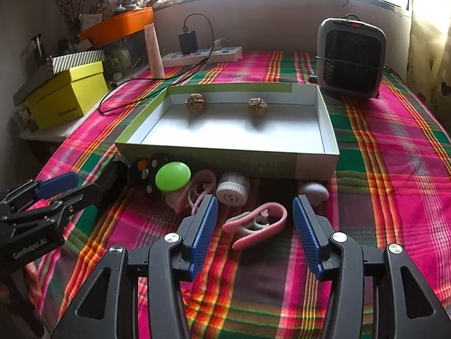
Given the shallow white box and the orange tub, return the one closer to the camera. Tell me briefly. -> The shallow white box, I think.
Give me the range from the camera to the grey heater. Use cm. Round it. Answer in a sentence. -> I'd say 26 cm.
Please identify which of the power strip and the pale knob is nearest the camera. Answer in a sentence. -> The pale knob is closer.
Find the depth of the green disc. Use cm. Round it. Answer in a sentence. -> The green disc sits about 16 cm away.
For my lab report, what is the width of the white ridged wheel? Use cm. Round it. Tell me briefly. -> 3 cm
